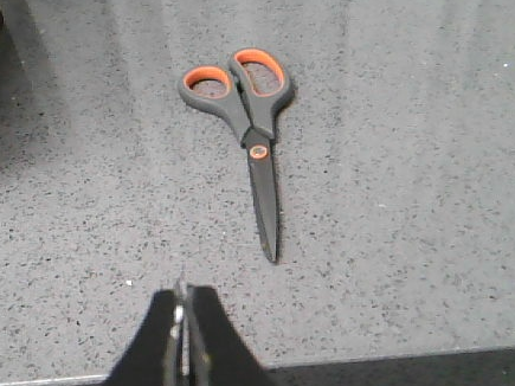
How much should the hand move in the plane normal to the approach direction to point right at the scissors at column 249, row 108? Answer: 4.7 cm to the right and 2.6 cm down
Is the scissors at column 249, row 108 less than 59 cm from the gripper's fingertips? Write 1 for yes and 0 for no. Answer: 1
